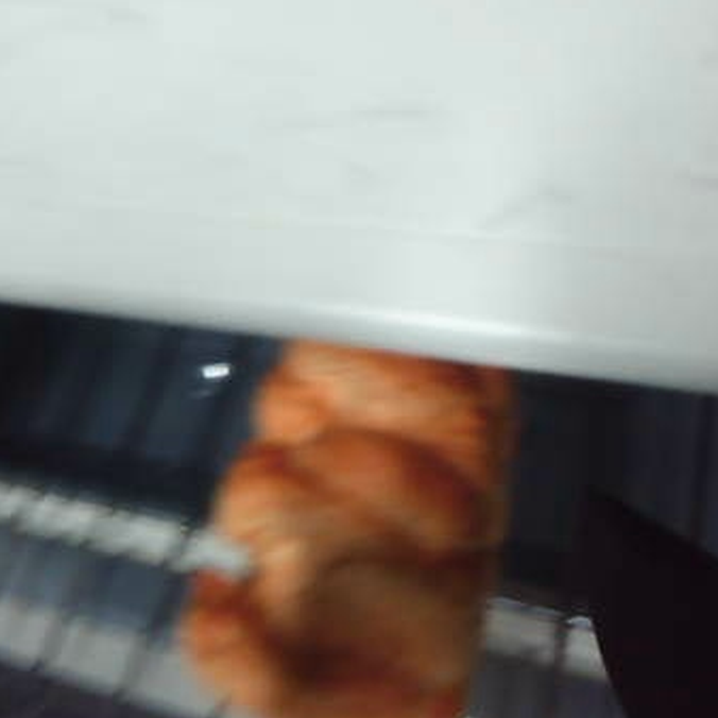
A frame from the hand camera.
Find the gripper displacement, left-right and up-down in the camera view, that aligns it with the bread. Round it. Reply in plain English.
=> Needs 2 centimetres to the right and 3 centimetres down to point at the bread.
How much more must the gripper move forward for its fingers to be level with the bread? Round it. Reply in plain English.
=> Looks like 4 centimetres.
